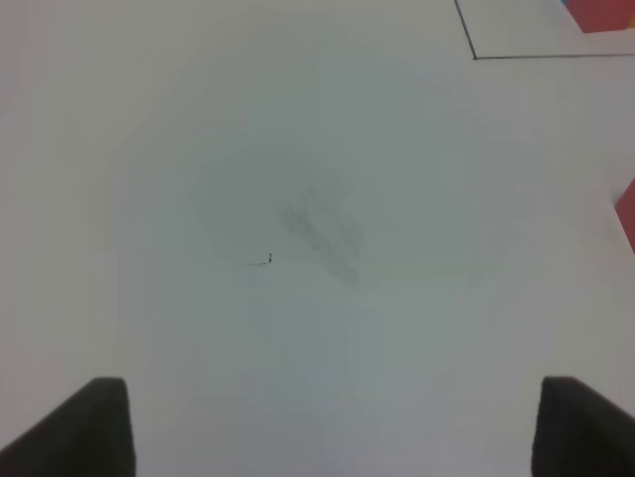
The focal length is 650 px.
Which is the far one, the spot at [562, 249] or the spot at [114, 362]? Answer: spot at [562, 249]
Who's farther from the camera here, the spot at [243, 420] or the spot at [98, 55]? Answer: spot at [98, 55]
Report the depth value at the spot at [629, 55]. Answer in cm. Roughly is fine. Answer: 52
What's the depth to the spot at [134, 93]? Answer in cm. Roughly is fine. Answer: 48
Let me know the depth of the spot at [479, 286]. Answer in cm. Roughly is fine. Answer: 40
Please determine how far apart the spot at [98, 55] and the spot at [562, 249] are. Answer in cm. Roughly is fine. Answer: 36
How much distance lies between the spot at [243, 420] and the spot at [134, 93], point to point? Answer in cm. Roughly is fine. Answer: 26
